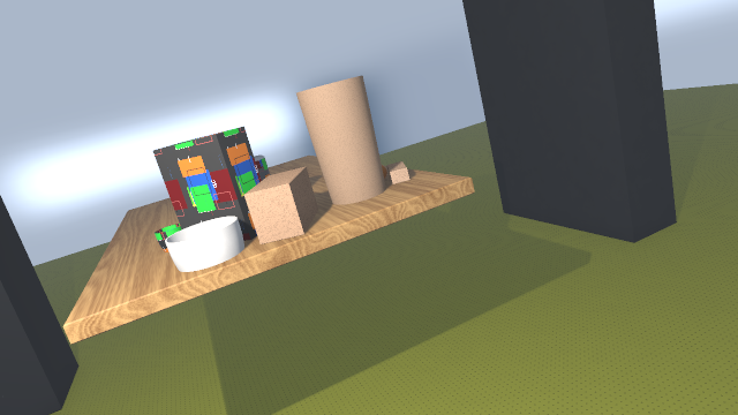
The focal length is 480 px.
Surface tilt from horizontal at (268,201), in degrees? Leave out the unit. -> 90
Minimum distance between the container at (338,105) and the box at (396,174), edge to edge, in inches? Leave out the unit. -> 0.6
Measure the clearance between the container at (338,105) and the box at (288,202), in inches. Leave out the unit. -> 1.1
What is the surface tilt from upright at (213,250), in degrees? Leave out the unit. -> 4
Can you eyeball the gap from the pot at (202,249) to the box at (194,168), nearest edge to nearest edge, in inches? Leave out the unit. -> 0.3
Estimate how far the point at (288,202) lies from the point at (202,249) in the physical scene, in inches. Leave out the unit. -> 5.7
